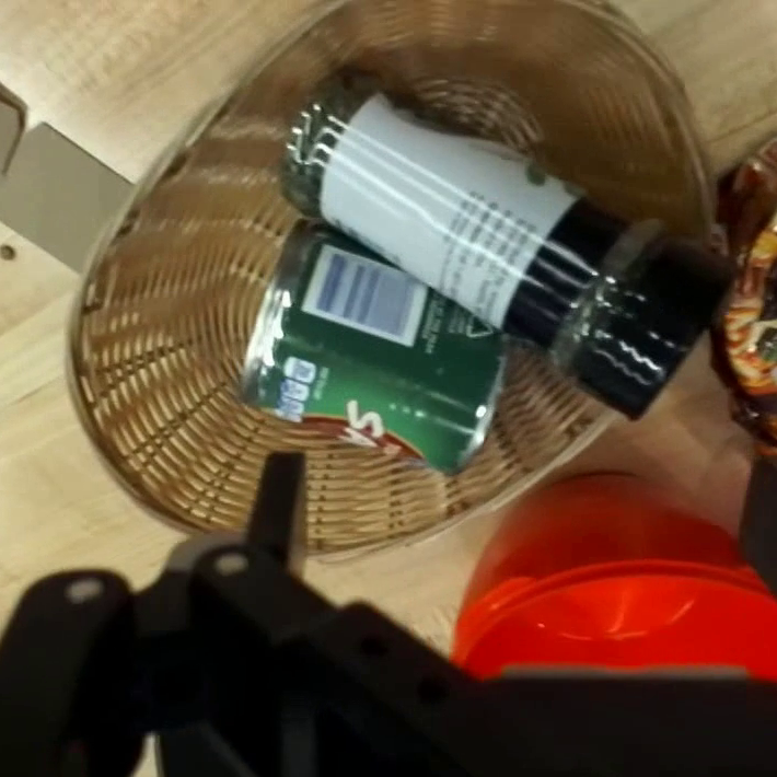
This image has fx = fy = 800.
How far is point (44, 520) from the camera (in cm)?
38.0
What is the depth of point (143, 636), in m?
0.108
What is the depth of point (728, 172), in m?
0.270
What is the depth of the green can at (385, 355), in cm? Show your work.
Physical span ≈ 7.5 cm
Opposite edges: (261, 304), (497, 401)
Span in pixels = √((497 - 261)² + (401 - 304)²) = 255 px
Depth = focal length × physical span / span in pixels = 800 × 7.5 / 255 = 23.5 cm
